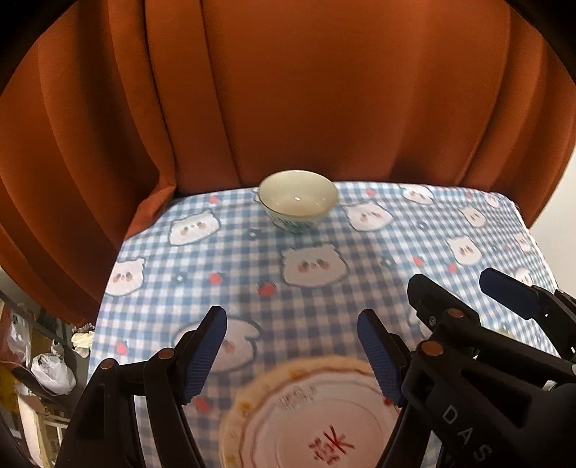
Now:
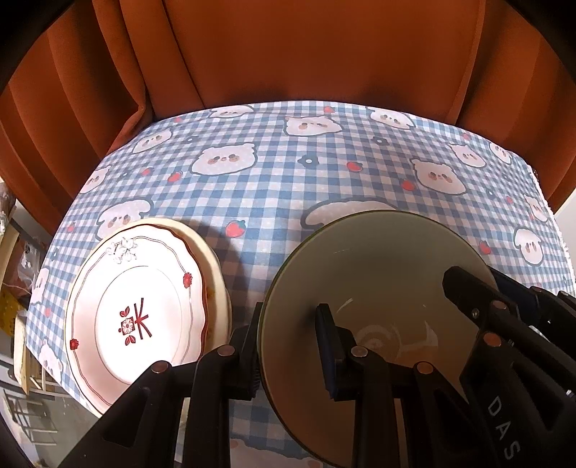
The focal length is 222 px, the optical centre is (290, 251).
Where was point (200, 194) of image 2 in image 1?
[315, 312]
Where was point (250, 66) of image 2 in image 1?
[300, 145]
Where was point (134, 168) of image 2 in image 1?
[190, 270]
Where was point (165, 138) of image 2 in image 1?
[211, 227]
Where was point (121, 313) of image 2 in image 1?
[312, 445]
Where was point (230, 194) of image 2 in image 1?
[345, 308]
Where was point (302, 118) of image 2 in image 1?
[356, 206]
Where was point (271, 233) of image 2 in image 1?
hidden
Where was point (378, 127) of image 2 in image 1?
[414, 208]
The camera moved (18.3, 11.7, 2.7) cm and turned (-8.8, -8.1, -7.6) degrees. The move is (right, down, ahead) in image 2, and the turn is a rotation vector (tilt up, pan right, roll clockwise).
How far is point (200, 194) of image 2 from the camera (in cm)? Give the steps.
Same point in image 1: (315, 312)
Lens distortion: too large to triangulate
Estimated depth ≈ 26.5 cm
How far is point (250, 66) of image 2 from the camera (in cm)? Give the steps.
Same point in image 1: (300, 145)
Lens distortion: too large to triangulate
Estimated depth ≈ 32.2 cm
